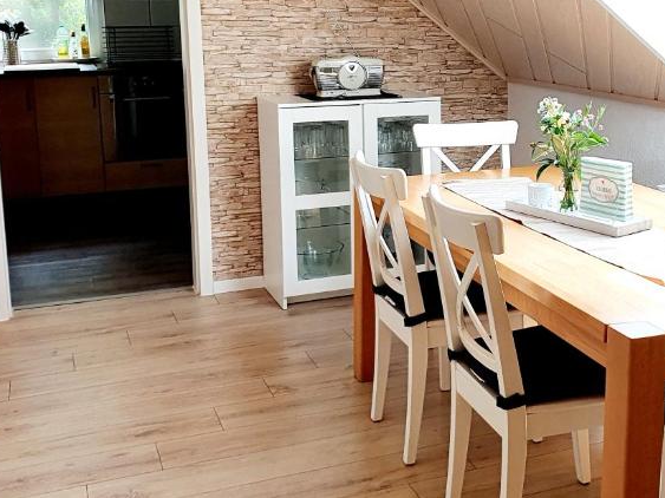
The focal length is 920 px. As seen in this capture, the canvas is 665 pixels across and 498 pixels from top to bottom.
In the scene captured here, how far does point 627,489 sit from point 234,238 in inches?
117

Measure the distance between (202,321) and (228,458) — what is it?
130 centimetres

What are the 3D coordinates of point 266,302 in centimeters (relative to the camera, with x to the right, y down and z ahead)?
(-30, 24, 435)

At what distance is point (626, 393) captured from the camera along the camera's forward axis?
1.72 meters

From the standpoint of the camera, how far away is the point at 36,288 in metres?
4.68

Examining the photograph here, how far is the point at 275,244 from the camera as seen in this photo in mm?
4266

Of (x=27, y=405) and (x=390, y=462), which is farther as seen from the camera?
(x=27, y=405)

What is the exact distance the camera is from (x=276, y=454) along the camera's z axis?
2889mm

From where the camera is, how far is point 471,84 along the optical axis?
473 centimetres

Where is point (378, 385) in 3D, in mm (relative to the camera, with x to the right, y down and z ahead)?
(153, 443, 3044)

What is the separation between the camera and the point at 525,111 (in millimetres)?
4632

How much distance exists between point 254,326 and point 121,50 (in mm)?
3547

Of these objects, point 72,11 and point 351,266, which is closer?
point 351,266

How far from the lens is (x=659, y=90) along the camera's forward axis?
341 cm

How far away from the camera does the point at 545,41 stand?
3808 mm

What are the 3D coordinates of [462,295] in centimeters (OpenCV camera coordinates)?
(32, 11, 223)

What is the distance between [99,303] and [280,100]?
1259 millimetres

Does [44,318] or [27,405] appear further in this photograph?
[44,318]

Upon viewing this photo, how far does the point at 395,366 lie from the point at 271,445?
751 mm

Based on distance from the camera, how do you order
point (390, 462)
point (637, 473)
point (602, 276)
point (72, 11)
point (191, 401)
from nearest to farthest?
1. point (637, 473)
2. point (602, 276)
3. point (390, 462)
4. point (191, 401)
5. point (72, 11)

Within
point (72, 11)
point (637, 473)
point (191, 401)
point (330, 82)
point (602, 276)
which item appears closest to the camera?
point (637, 473)

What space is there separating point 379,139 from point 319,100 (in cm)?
34

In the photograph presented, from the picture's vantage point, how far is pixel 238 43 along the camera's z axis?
168 inches
